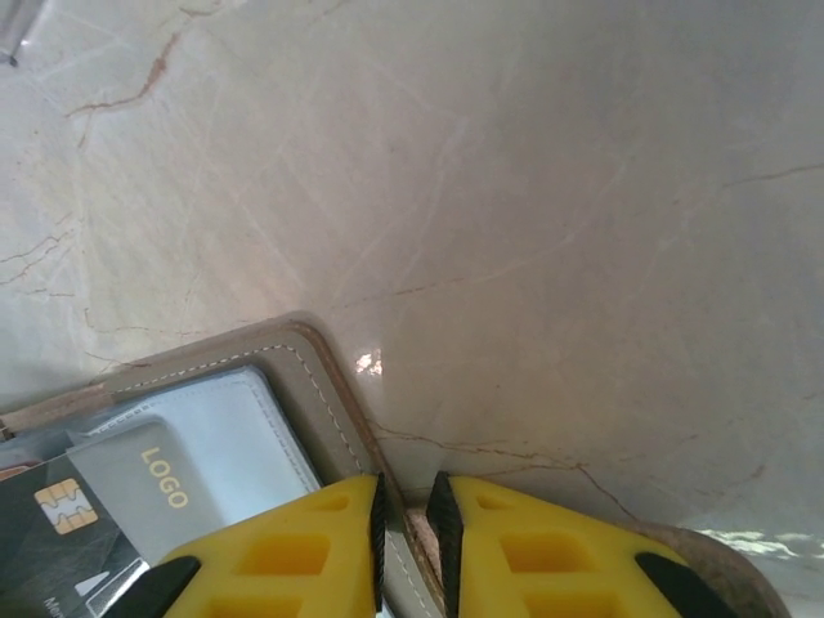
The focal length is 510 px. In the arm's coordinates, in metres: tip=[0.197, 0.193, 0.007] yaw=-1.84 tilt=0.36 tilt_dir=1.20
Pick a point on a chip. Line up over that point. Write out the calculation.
Chip: pixel (66, 505)
Where the gripper would land: (416, 496)
Error right in the picture: about -0.075 m
Error up in the picture: about -0.011 m
Picture right, in the arm's axes = (cos(yaw), sin(yaw)) = (cos(-1.84), sin(-1.84)) = (-0.266, -0.964)
Picture up, in the arm's axes = (-sin(yaw), cos(yaw)) = (0.964, -0.266)
Move = error right * picture right + error up * picture up = -0.075 * (-0.266, -0.964) + (-0.011) * (0.964, -0.266) = (0.009, 0.075) m
New position = tip + move = (0.197, 0.193) + (0.009, 0.075) = (0.206, 0.268) m
Length of the move = sqrt(0.009^2 + 0.075^2) = 0.076 m
Already lined up (within 0.02 m)? 0.076 >= 0.02, so no
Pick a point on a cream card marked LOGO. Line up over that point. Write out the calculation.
Cream card marked LOGO: pixel (161, 477)
Where the gripper would land: (416, 496)
Error right in the picture: about -0.055 m
Error up in the picture: about -0.006 m, after correcting for the viewing angle (in raw pixels, the point is above the landing spot)
Picture right, in the arm's axes = (cos(yaw), sin(yaw)) = (cos(-1.84), sin(-1.84)) = (-0.266, -0.964)
Picture up, in the arm's axes = (-sin(yaw), cos(yaw)) = (0.964, -0.266)
Move = error right * picture right + error up * picture up = -0.055 * (-0.266, -0.964) + (-0.006) * (0.964, -0.266) = (0.009, 0.055) m
New position = tip + move = (0.197, 0.193) + (0.009, 0.055) = (0.206, 0.248) m
Length of the move = sqrt(0.009^2 + 0.055^2) = 0.056 m
Already lined up (within 0.02 m)? 0.056 >= 0.02, so no
